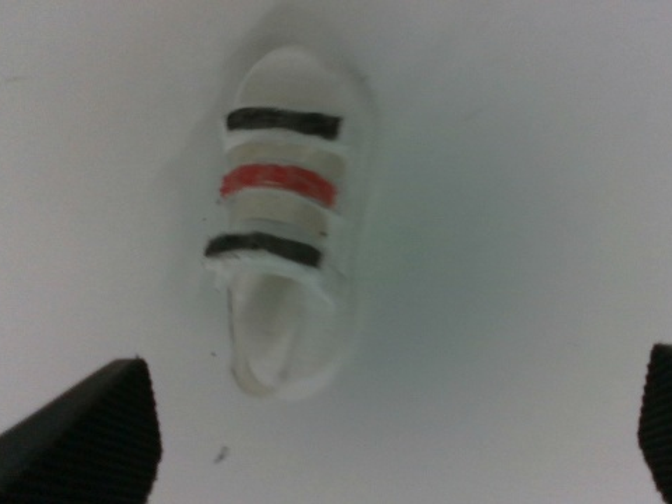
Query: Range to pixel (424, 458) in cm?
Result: Around 25.3 centimeters.
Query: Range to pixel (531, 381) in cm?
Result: Around 24.1 centimeters.
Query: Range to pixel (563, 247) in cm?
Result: Around 23.3 centimeters.
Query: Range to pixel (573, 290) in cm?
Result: Around 23.4 centimeters.
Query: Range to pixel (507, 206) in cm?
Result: Around 23.6 centimeters.
